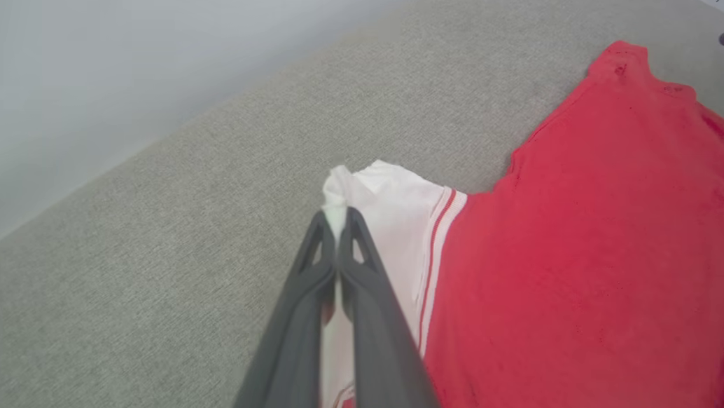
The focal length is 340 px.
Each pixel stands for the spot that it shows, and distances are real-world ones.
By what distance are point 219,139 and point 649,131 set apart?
382 mm

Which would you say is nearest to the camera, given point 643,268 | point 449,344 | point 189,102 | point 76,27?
point 449,344

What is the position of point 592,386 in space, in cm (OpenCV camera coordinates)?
(14.1, 11.2, 21.1)

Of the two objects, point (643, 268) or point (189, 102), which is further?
point (189, 102)

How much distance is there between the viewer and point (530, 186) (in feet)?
0.88

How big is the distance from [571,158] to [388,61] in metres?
0.19

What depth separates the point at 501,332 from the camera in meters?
0.22

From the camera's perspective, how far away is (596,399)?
0.21 meters

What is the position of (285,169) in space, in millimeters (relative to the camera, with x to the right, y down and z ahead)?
(-61, -28, 274)

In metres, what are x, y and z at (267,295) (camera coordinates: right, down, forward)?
(-0.061, 0.059, 0.225)

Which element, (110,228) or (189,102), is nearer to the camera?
(110,228)

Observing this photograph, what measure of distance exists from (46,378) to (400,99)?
32.6 cm

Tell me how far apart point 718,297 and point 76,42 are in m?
0.60

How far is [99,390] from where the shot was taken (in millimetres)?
198

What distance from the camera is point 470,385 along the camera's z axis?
7.94 inches

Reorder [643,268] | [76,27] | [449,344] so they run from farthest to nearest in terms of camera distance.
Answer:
[76,27] → [643,268] → [449,344]

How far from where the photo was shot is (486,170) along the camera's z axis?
0.903 feet

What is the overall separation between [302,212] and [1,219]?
41.8 centimetres

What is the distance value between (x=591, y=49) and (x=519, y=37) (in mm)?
76

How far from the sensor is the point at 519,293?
9.14 inches

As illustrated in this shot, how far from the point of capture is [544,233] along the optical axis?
25.2 centimetres

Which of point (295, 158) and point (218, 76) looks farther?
point (218, 76)

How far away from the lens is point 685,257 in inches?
9.99
